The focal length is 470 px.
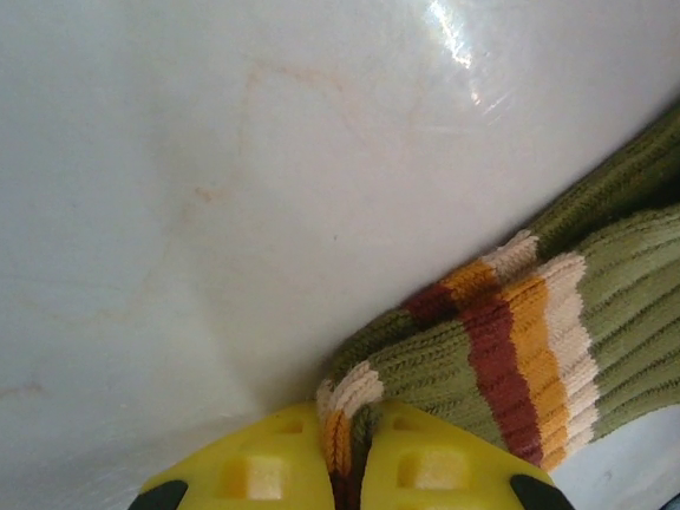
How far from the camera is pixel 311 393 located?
0.086m

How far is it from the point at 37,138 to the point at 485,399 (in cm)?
9.0

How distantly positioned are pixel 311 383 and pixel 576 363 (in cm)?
6.5

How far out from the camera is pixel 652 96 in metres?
0.089

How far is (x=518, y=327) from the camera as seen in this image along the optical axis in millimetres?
92

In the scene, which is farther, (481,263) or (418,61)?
(481,263)

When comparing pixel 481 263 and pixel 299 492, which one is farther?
pixel 481 263

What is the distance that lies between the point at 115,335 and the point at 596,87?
0.292ft

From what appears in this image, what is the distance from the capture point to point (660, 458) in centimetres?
20.0

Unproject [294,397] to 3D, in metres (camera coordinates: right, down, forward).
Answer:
(-0.008, 0.026, 0.085)

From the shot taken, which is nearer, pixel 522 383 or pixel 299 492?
pixel 299 492

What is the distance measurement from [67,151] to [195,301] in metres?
0.026

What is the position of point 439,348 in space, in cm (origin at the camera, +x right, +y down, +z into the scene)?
(1.8, 1.7, 8.5)

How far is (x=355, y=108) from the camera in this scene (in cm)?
6.4

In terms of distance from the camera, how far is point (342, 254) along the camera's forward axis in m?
0.075

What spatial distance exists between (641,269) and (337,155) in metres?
0.077

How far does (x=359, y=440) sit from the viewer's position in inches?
2.99

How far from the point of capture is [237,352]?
0.244ft

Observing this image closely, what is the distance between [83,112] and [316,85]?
0.028 metres

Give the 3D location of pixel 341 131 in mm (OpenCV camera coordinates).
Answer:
(0, -17, 65)

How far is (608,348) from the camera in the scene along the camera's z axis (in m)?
0.111
